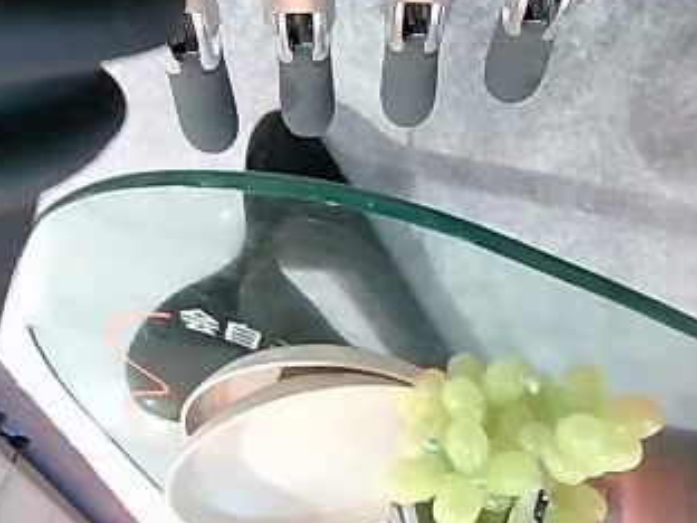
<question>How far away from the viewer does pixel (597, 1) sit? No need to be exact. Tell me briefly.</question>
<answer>Pixel (597, 1) is at a depth of 63 centimetres.</answer>
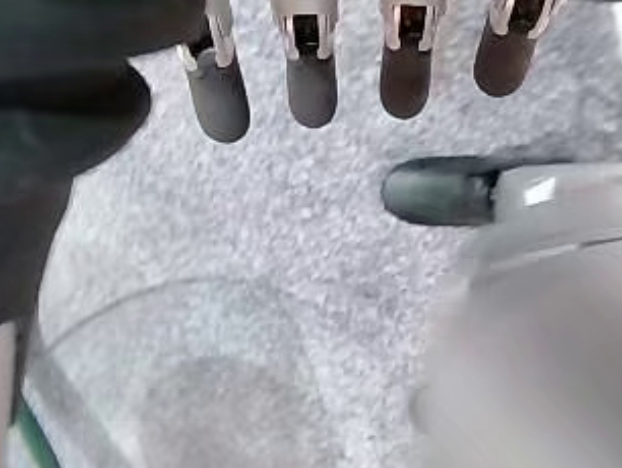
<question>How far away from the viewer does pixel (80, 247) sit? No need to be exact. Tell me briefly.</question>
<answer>Pixel (80, 247) is at a depth of 74 centimetres.</answer>
